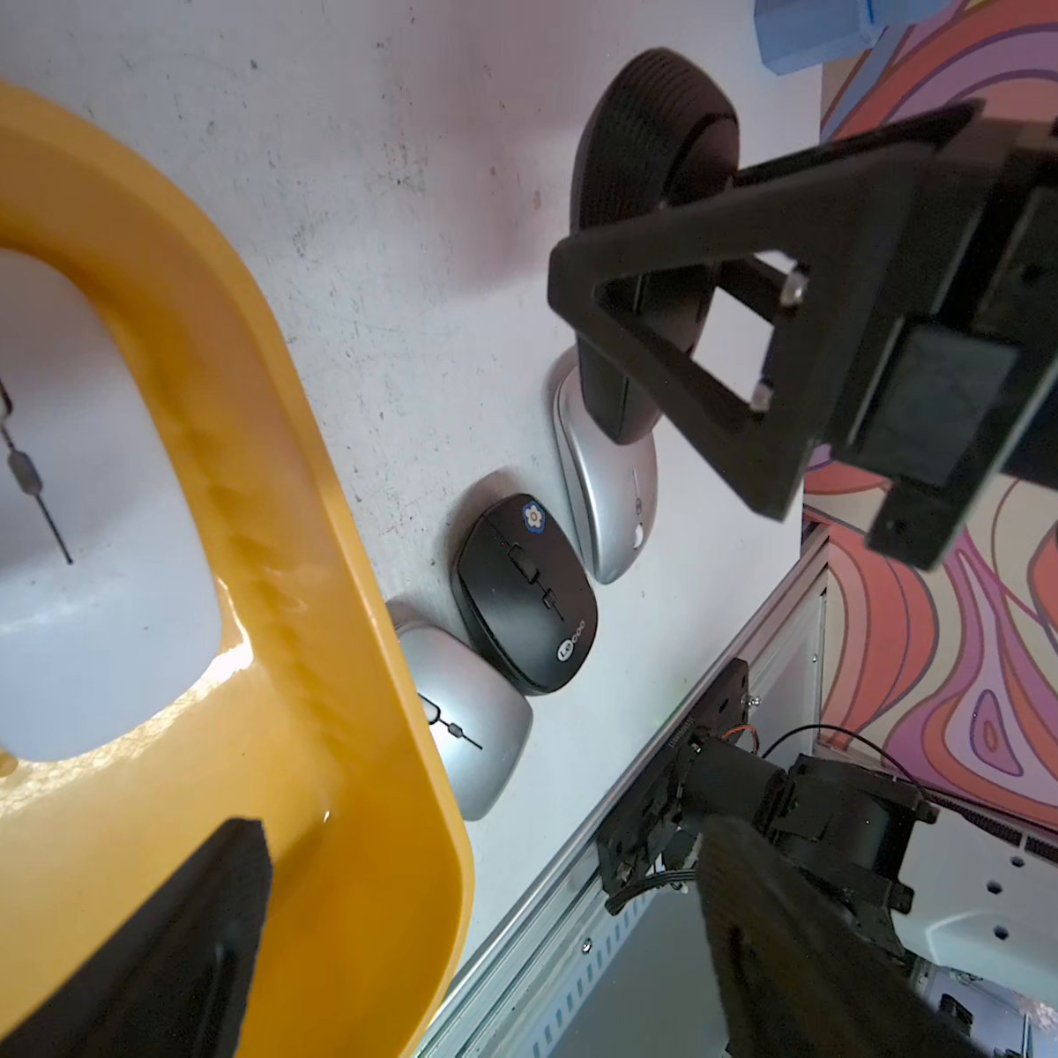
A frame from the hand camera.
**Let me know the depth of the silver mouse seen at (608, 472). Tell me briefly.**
27.5 centimetres, roughly.

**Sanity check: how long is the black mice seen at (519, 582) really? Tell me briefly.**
Roughly 8.4 centimetres at its longest.

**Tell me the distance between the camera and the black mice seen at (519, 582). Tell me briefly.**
Maybe 24.4 centimetres.

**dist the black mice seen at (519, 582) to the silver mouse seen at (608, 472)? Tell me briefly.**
About 7.0 centimetres, straight-line.

